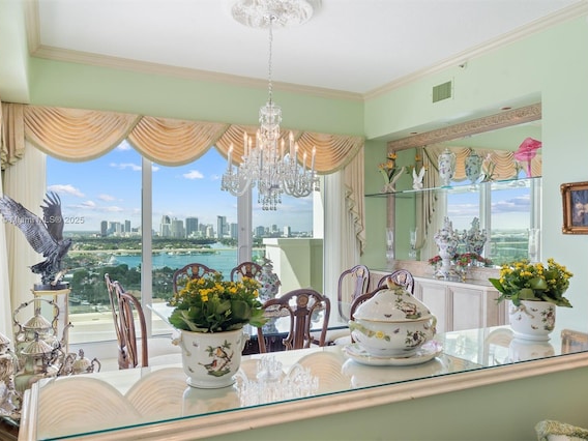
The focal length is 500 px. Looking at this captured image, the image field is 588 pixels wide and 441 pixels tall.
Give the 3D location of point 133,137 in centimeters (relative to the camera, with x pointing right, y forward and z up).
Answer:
(-138, 428, 71)

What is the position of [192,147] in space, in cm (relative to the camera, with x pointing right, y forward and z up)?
(-92, 452, 66)

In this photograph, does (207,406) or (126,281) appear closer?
(207,406)

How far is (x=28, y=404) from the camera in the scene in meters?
1.05

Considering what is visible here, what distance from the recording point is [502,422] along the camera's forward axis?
1389 mm

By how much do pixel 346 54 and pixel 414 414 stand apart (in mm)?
3409

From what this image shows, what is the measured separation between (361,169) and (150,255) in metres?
2.34

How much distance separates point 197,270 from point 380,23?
2.43 meters

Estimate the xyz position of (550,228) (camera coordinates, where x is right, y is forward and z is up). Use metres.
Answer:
(1.76, 3.50, -0.05)

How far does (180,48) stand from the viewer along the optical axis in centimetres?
396

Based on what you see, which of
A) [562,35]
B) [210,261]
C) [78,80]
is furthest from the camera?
[210,261]

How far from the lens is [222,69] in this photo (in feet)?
14.8

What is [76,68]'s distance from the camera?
4.12m

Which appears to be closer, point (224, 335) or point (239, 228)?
point (224, 335)

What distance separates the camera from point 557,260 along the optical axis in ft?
11.2

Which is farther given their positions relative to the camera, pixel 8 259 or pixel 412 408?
pixel 8 259

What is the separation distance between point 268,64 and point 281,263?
2.00 metres

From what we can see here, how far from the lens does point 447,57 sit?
167 inches

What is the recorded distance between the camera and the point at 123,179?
454 cm

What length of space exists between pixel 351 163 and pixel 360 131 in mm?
383

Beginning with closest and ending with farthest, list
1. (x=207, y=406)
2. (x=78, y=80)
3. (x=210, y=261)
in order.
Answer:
(x=207, y=406) → (x=78, y=80) → (x=210, y=261)

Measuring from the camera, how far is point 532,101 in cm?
388

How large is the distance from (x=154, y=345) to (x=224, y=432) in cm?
258
